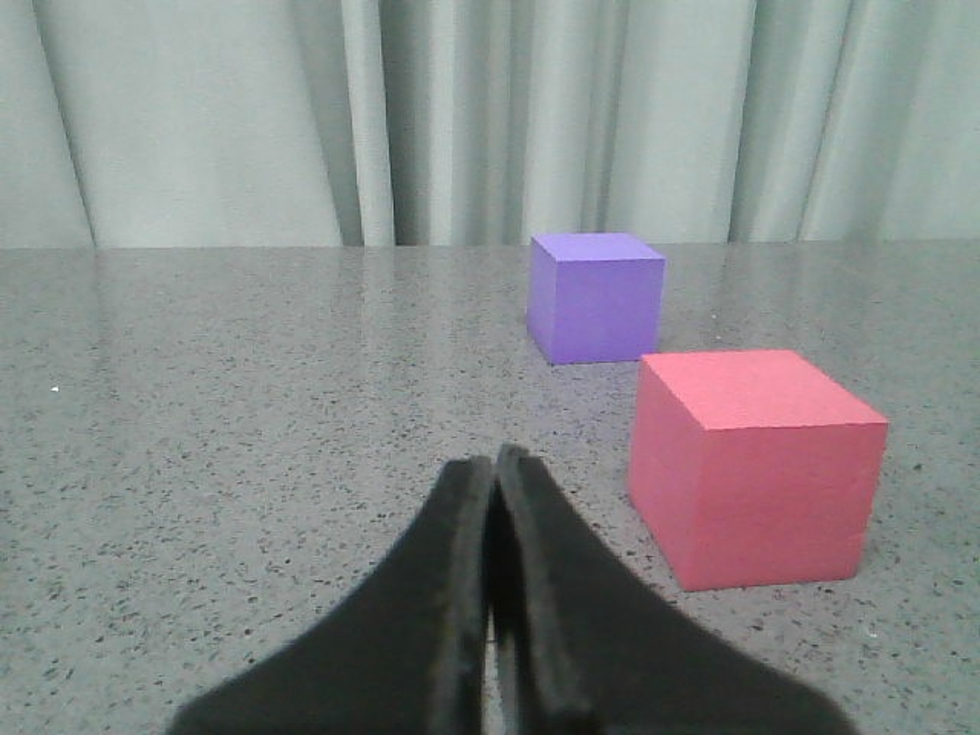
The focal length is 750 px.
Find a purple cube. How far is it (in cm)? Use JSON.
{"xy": [596, 296], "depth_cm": 40.2}
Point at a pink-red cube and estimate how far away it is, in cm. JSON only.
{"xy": [755, 463], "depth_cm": 22.9}
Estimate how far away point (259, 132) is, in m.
0.603
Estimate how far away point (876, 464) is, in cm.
23.5
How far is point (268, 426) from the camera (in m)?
0.339
